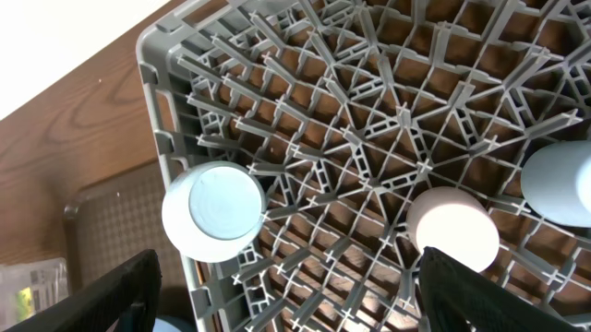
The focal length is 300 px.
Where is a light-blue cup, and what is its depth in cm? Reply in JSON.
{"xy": [557, 169], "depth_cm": 22.9}
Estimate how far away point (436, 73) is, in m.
0.33
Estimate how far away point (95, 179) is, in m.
0.54
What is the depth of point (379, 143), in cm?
34.9
